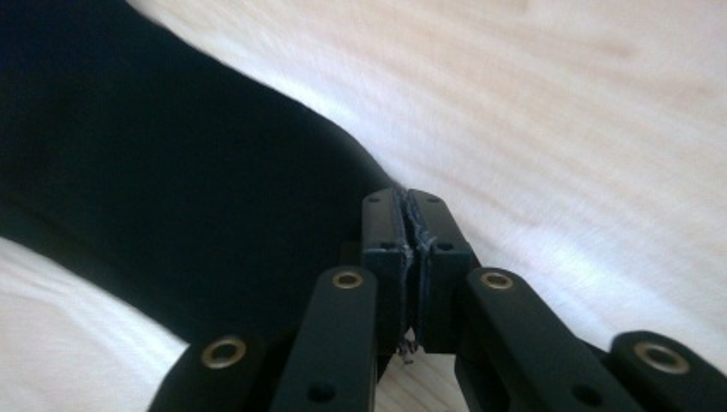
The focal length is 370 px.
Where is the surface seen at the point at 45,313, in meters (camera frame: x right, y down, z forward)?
(-0.108, 0.036, 0.125)

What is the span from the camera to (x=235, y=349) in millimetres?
60

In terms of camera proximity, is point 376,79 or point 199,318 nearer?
point 199,318

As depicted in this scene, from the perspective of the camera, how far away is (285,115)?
149mm

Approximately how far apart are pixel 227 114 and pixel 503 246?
0.118 metres

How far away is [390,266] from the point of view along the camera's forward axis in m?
0.079

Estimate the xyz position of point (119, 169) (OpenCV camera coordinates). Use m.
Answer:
(-0.094, -0.014, 0.142)

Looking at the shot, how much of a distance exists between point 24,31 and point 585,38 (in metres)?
0.242

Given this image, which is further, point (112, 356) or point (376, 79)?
point (376, 79)

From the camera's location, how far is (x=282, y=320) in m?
0.107

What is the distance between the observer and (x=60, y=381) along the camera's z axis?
11.9 centimetres

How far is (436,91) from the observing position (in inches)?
6.05

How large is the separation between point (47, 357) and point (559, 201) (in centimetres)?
18.5

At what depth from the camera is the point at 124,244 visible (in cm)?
13.3

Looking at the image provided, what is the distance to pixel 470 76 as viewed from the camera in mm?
156

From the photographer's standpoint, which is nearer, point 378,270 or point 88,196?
point 378,270

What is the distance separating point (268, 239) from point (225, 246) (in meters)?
0.013

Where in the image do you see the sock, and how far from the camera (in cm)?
[213,213], 12.3 cm
